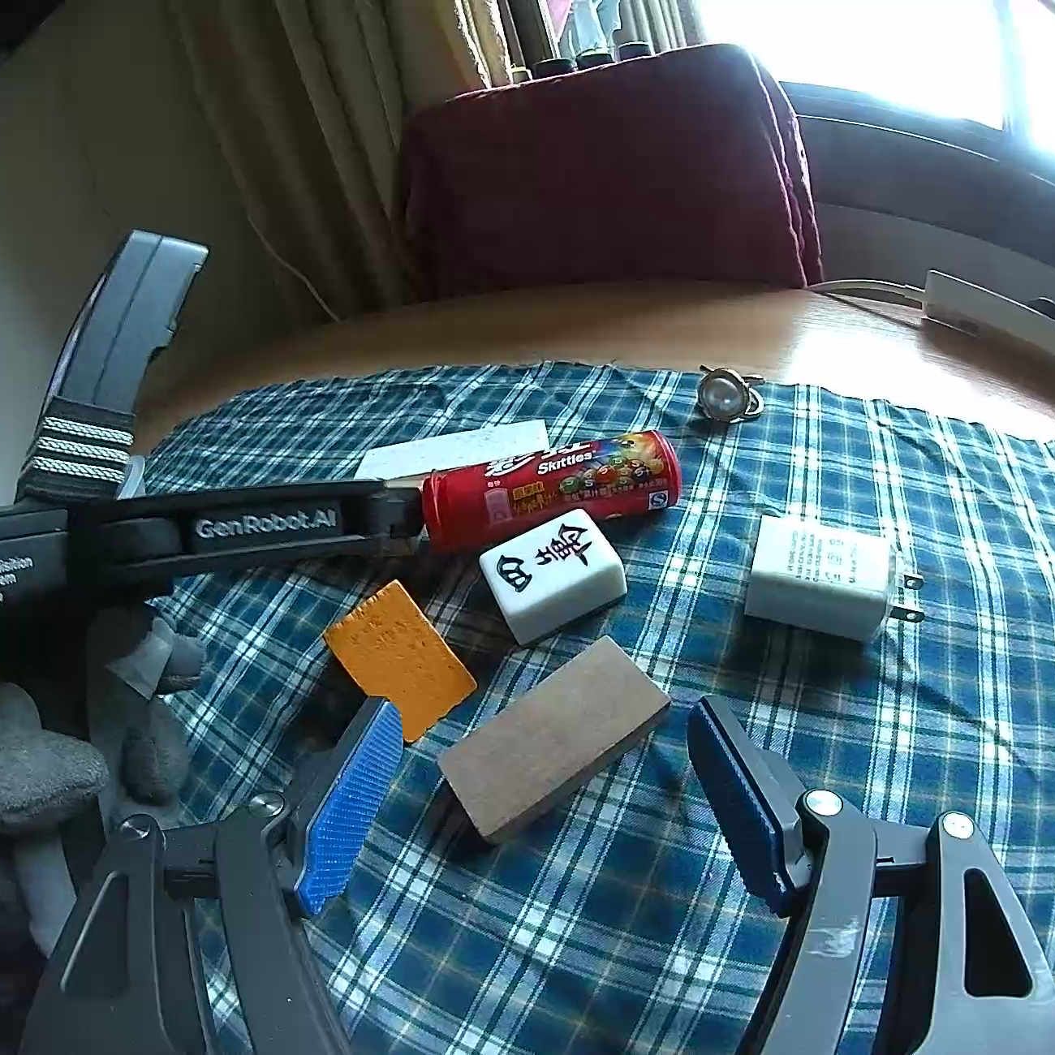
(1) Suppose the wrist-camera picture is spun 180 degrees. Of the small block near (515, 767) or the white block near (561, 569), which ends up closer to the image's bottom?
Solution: the white block
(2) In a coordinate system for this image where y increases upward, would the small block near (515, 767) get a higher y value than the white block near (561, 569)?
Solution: no
